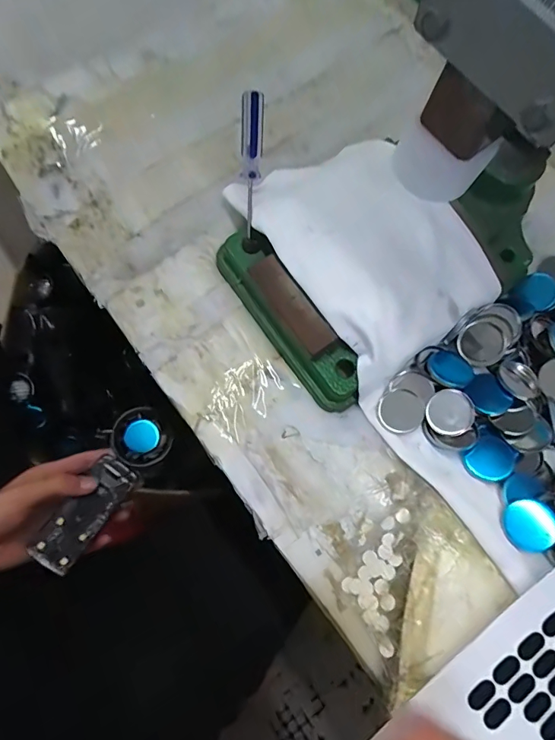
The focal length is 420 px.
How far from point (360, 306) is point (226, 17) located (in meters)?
0.32

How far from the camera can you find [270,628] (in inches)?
16.61

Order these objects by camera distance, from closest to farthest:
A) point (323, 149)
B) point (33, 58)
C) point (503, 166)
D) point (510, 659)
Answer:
point (510, 659) < point (503, 166) < point (323, 149) < point (33, 58)

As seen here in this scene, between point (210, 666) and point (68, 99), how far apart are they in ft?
1.72

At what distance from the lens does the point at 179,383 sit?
12.06 inches

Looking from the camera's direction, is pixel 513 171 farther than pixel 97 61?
No

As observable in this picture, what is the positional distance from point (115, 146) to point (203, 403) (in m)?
0.23

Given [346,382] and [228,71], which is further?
[228,71]

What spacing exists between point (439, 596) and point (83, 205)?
0.37 metres

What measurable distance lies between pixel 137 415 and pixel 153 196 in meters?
0.20

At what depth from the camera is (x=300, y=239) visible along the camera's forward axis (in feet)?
0.93

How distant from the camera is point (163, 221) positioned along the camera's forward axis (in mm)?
326

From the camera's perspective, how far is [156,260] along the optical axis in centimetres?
32.7

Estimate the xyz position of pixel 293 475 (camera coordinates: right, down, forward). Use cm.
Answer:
(1.1, 7.3, 29.6)

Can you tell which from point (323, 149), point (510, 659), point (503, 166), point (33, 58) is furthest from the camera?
point (33, 58)

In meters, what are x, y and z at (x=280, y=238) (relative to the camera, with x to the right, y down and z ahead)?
(0.002, -0.090, 0.291)

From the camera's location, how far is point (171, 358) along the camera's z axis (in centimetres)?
31.1

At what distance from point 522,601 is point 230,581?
27.4cm

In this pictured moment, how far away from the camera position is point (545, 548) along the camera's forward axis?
256 millimetres

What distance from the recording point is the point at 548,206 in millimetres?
365

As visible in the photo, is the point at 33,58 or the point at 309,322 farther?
the point at 33,58

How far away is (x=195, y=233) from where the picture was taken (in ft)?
1.09

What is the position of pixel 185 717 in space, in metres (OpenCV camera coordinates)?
(-0.084, 0.316, 0.386)
